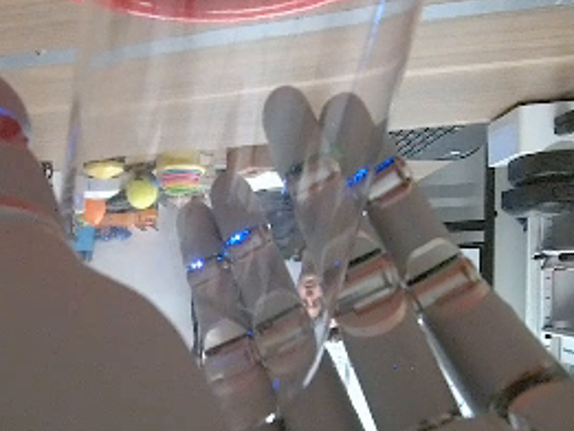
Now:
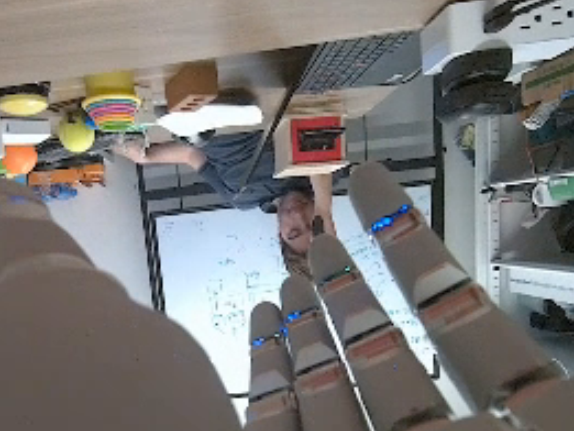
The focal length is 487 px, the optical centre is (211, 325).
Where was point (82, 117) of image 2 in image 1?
[149, 177]
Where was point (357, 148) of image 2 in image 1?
hidden
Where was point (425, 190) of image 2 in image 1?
[474, 252]
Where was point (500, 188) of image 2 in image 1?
[553, 255]
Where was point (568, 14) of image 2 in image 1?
out of view
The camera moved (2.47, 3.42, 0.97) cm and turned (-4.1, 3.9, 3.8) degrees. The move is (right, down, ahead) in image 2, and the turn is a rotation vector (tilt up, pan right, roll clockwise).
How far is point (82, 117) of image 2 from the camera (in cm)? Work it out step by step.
Same point in image 1: (149, 177)
Lens distortion: small, but non-square pixels can throw off triangulation
Estimated depth ≈ 88.2 cm
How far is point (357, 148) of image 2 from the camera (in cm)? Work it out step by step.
Same point in image 1: hidden, so can't triangulate
Estimated depth ≈ 210.0 cm
